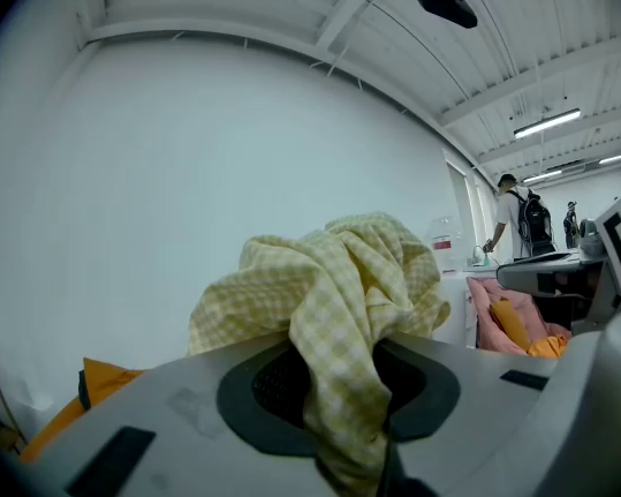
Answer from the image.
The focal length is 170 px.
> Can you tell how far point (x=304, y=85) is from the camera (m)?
0.945 meters
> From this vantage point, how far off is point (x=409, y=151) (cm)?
138.4 centimeters
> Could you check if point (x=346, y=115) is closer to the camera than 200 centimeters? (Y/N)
Y
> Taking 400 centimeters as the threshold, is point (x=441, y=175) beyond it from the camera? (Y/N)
N
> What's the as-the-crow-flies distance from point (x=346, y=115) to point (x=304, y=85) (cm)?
37.3 centimeters
